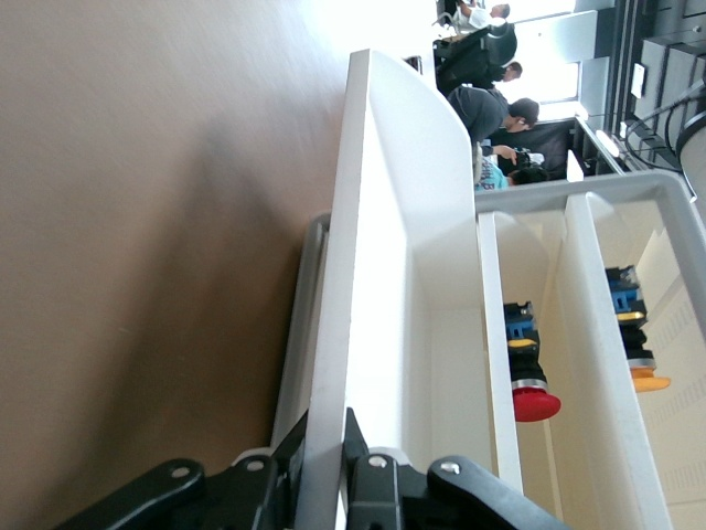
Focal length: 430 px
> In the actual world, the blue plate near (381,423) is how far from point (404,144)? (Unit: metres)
No blue plate in view, so I can't say.
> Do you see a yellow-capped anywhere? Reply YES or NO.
YES
